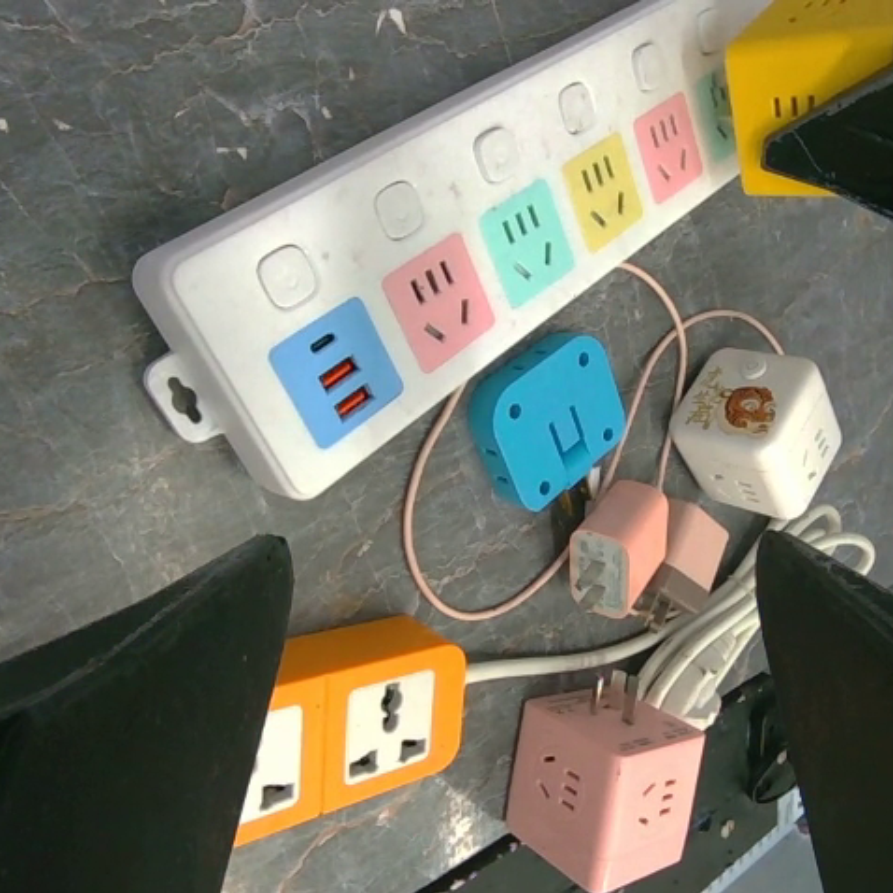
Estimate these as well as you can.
**Question:** From the camera's view, which side of the white power strip should you push, right or left, to slide it toward the yellow cube adapter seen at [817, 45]?
[a] left
[b] right
**Answer:** [a] left

**Question:** Should a rope on the yellow cube adapter be pulled rightwards to centre it in the frame?
[a] no
[b] yes
**Answer:** [a] no

